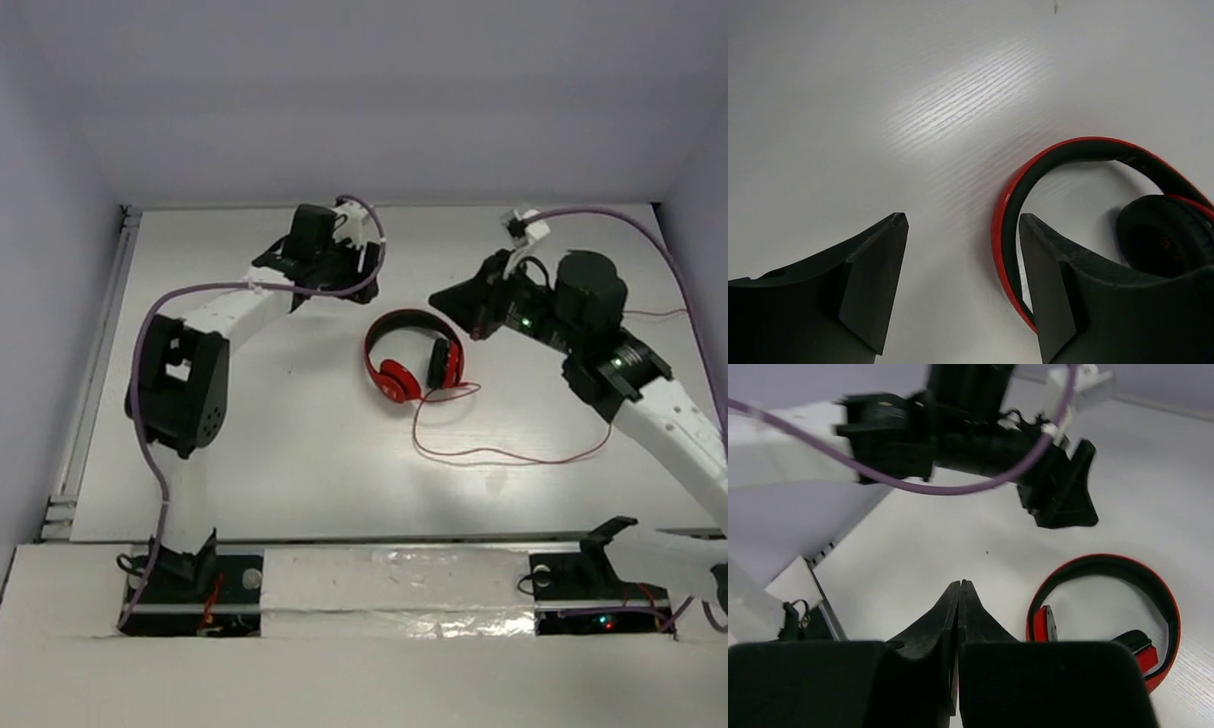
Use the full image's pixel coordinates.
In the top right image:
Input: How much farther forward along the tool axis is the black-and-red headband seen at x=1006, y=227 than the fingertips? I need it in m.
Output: 0.033 m.
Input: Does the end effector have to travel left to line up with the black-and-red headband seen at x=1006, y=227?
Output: no
